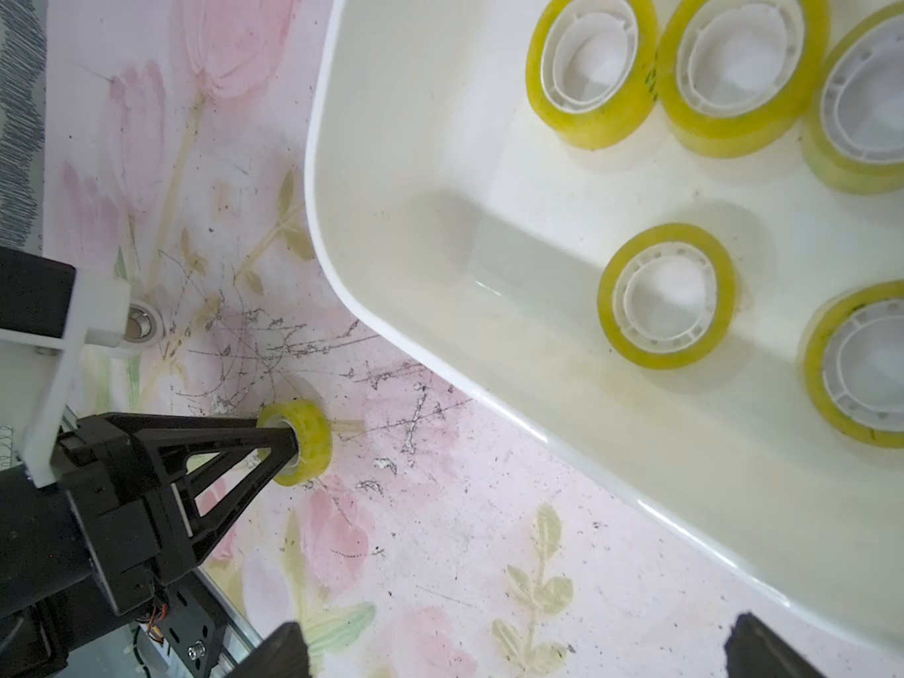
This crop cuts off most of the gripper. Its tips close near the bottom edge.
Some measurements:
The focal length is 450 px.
Q: Is the yellow tape roll at pixel x=591, y=53 less than 5.6 inches away from the gripper tips or not? Reply YES or NO.
A: NO.
